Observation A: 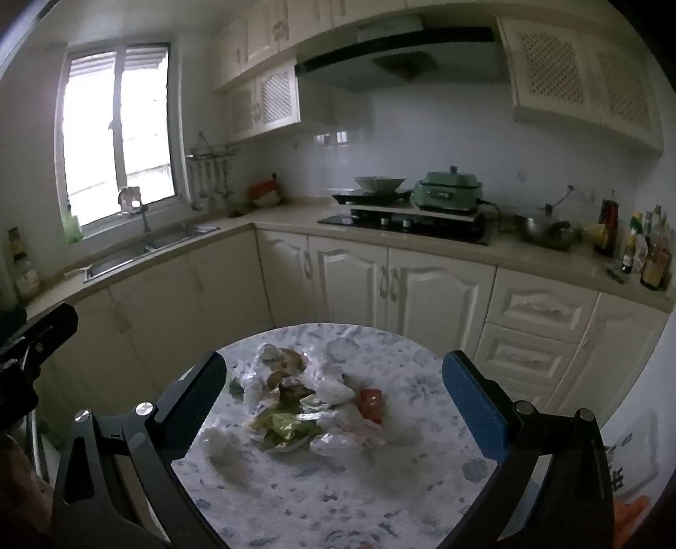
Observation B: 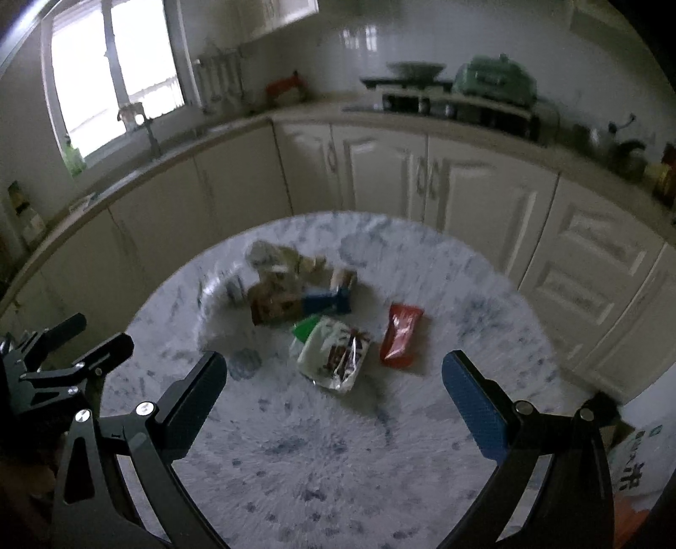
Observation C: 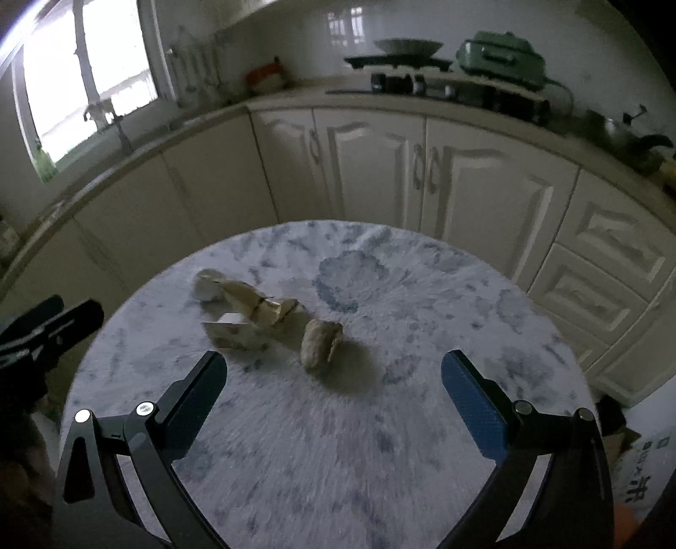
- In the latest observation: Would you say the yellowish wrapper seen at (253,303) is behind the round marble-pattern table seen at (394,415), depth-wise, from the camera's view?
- Yes
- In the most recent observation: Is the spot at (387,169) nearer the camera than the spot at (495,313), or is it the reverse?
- Between the spot at (387,169) and the spot at (495,313), the one closer to the camera is the spot at (495,313).
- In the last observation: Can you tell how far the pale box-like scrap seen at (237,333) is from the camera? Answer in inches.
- By my estimate, the pale box-like scrap seen at (237,333) is 8.1 inches from the camera.
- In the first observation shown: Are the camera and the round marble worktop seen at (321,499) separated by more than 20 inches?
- No
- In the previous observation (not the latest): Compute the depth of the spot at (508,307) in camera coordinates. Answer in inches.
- In camera coordinates, the spot at (508,307) has a depth of 10.1 inches.
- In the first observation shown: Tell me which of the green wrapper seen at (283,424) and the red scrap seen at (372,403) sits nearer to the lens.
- Depth-wise, of the green wrapper seen at (283,424) and the red scrap seen at (372,403), the nearer is the green wrapper.
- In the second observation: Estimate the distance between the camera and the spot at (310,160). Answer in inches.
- The spot at (310,160) has a depth from the camera of 43.5 inches.
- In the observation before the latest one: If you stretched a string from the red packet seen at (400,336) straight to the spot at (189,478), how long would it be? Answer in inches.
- The distance from the red packet seen at (400,336) to the spot at (189,478) is 10.1 inches.
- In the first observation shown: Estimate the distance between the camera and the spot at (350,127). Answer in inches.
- The distance between the lens and the spot at (350,127) is 57.1 inches.
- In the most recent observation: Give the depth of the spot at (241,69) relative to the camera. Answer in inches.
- The spot at (241,69) appears at a camera distance of 48.3 inches.
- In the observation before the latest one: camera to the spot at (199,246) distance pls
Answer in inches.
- Seen from the camera, the spot at (199,246) lies at a depth of 44.9 inches.
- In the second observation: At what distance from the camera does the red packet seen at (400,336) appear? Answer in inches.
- By my estimate, the red packet seen at (400,336) is 9.8 inches from the camera.
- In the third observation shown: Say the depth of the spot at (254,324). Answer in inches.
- The depth of the spot at (254,324) is 8.2 inches.
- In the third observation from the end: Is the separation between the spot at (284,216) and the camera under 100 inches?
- Yes
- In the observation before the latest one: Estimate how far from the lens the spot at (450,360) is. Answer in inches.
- The depth of the spot at (450,360) is 4.0 inches.
